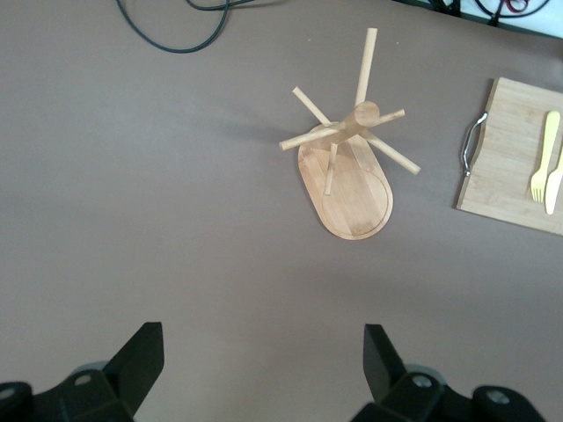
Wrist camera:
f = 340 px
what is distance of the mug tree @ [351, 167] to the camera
60.7 cm
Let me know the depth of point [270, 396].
66.1 cm
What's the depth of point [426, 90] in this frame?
60.6 cm
